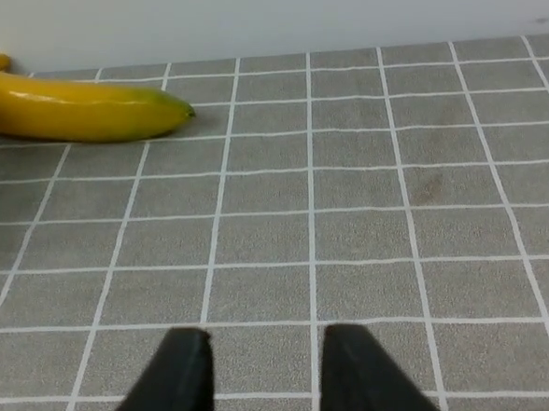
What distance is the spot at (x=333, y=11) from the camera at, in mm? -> 574 mm
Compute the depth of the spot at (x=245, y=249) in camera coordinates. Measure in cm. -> 41.5 cm
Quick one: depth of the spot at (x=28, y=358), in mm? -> 364 mm
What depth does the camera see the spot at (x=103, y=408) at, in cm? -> 33.8 cm
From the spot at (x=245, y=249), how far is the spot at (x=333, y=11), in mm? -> 228 mm
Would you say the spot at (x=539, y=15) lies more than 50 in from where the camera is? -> no
